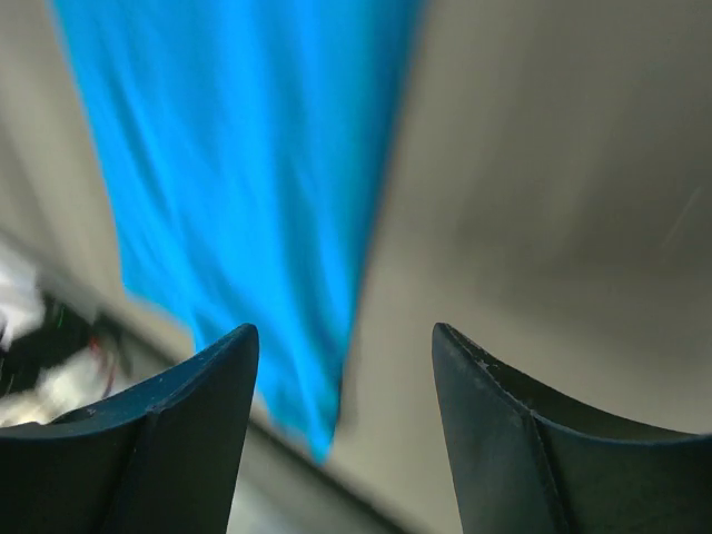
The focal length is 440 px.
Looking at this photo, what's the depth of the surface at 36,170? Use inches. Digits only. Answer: 15.2
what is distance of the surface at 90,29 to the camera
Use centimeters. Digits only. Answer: 21.4
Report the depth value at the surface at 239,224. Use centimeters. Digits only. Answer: 21.5
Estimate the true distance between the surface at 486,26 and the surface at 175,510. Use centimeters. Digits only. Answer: 12.9
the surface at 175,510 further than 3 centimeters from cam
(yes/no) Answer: yes
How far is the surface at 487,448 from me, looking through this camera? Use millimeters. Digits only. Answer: 90
